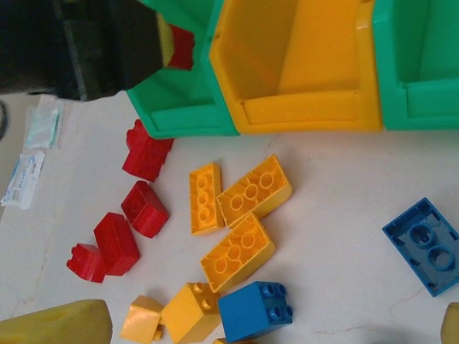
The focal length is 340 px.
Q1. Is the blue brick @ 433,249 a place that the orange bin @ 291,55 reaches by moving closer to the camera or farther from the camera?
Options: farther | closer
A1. closer

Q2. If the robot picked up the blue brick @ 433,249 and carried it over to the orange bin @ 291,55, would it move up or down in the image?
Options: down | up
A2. up

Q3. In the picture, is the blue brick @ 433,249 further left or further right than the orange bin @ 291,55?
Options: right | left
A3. right

